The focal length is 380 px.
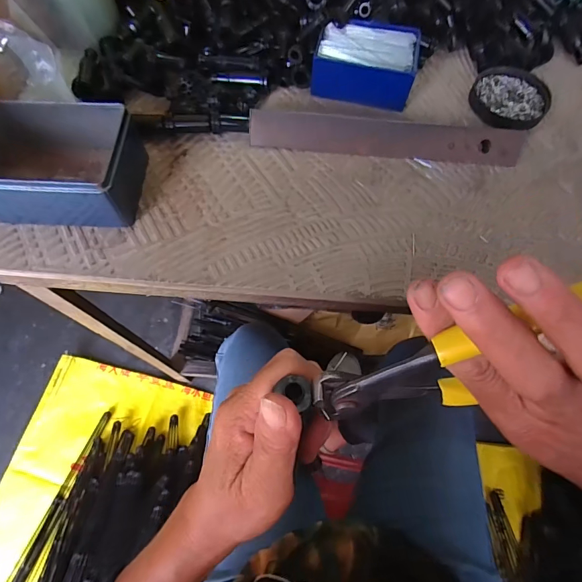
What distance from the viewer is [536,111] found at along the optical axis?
0.43 meters

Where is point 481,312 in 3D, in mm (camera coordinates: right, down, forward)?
(64, 7, 127)

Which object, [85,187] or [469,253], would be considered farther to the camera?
[469,253]

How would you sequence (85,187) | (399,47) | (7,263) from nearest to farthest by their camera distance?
(85,187), (7,263), (399,47)

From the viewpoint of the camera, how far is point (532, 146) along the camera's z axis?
418mm

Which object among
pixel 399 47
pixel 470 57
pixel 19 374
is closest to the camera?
pixel 399 47

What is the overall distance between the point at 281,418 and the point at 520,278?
107 millimetres

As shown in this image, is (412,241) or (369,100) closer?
(412,241)

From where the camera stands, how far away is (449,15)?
1.496ft

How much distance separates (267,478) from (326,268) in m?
0.21

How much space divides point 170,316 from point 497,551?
1.08 metres

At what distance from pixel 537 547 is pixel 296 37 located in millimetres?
1186

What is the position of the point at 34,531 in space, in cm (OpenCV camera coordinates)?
(-62.5, 58.6, 91.6)

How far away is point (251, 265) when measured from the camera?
1.145 ft

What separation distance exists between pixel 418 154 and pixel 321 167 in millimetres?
109

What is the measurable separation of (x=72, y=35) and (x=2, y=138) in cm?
15.2

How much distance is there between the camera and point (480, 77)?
1.475ft

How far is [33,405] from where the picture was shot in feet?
3.42

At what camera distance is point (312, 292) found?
0.34 m

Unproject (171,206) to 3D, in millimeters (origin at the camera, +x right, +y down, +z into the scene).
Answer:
(-119, -84, 373)

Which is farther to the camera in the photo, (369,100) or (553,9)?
(553,9)

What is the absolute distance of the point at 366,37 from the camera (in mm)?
416

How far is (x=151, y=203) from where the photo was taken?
0.37 meters
